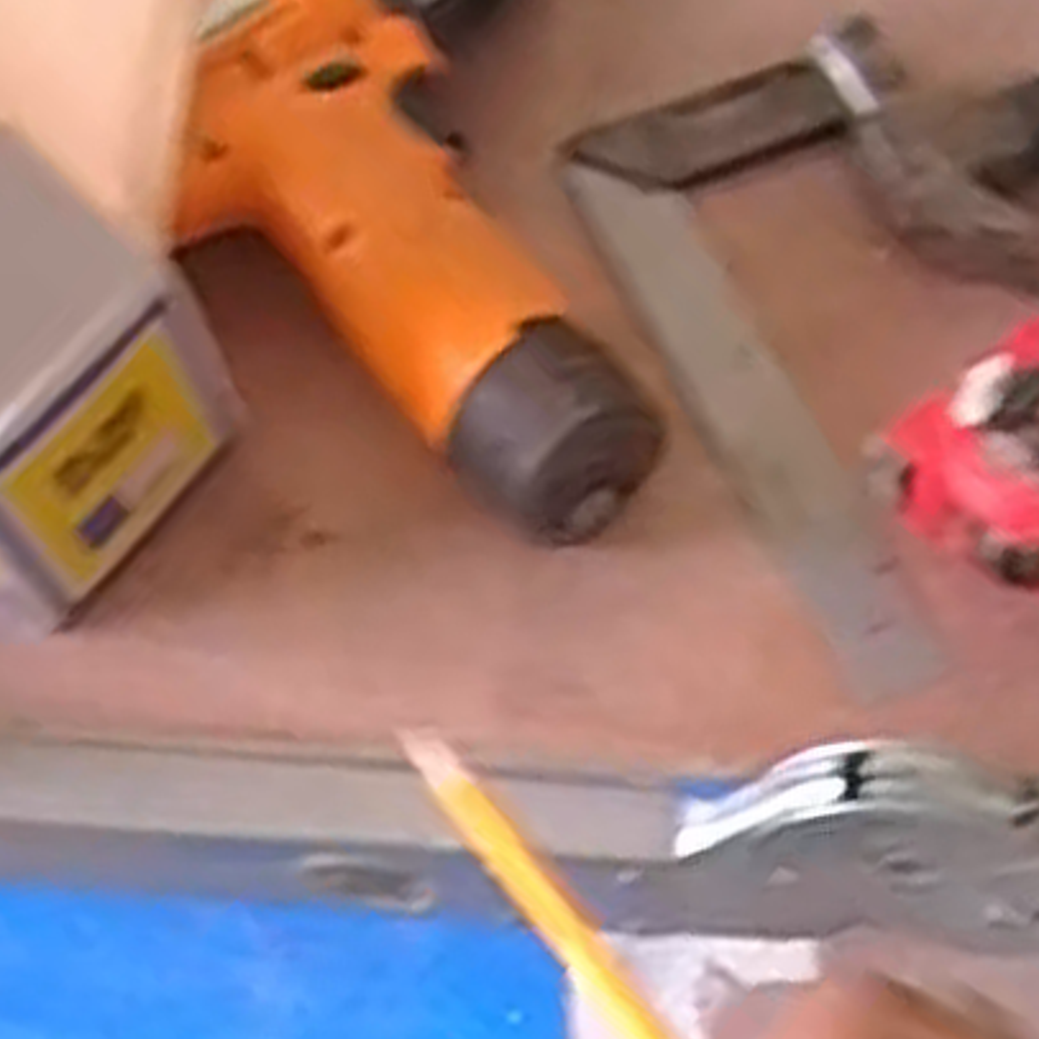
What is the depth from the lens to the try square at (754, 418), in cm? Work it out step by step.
Opposite edges: (687, 93), (893, 697)
Actual size across the view: about 17.6 cm
Apparent size = sqrt((893 - 687)^2 + (697 - 93)^2) = 638 px
Focal length: about 2040 px
Depth = focal length * actual size / apparent size = 2040 * 17.6 / 638 = 56.3 cm
